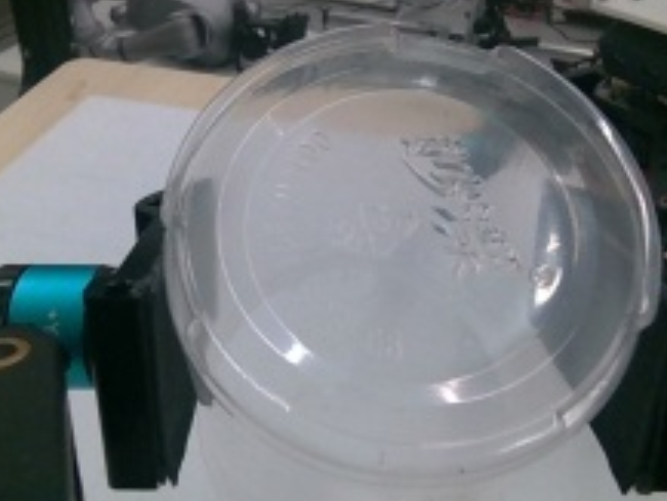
Guess how far pixel (161, 444) is from the lens.
That's 9cm.

distance from camera to pixel (133, 293)?
About 8cm from the camera.

Between pixel (576, 16) and pixel (324, 413), which is further from where the shot was taken?
Pixel (576, 16), it's more distant.

Distance from pixel (477, 345) to pixel (161, 444)?
Looks like 4cm.

